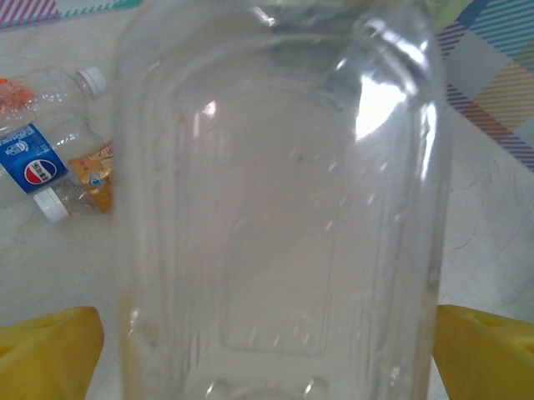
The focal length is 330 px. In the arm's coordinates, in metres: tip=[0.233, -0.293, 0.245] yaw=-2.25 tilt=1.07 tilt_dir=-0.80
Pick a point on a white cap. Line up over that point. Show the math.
White cap: pixel (47, 199)
Where the gripper would land: (207, 390)
Offset right in the image ≈ -0.157 m
Offset up in the image ≈ 0.140 m
Image right, in the arm's axes = (cos(yaw), sin(yaw)) = (cos(-2.25), sin(-2.25)) = (-0.628, -0.778)
Image up, in the arm's axes = (-sin(yaw), cos(yaw)) = (0.778, -0.628)
Move = offset right × image right + offset up × image up = -0.157 × (-0.628, -0.778) + 0.140 × (0.778, -0.628) = (0.208, 0.034) m
New position = tip + move = (0.233, -0.293) + (0.208, 0.034) = (0.441, -0.259) m
Distance to move = √(0.208² + 0.034²) = 0.211 m
Lined up to begin with (within 0.02 m)? 0.211 ≥ 0.02, so no
